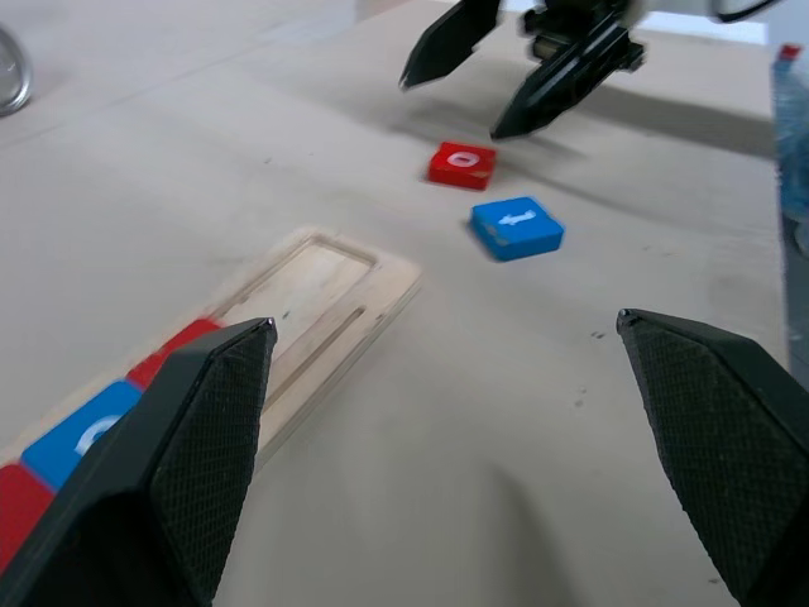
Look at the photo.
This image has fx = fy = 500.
Question: Grasp planning: width of the blue block at pixel x=515, y=228? Give it in millimeters.
Answer: Just about 33 millimetres.

Question: How far away from the viewer does the blue block at pixel x=515, y=228 sit? Give it in millimeters.
Answer: 210 millimetres or so.

